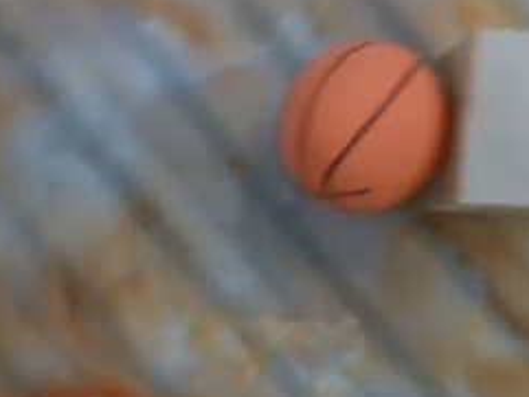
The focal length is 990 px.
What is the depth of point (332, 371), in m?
0.39
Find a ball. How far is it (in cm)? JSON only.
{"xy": [367, 110], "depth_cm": 33.3}
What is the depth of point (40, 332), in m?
0.39
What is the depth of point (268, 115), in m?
0.39
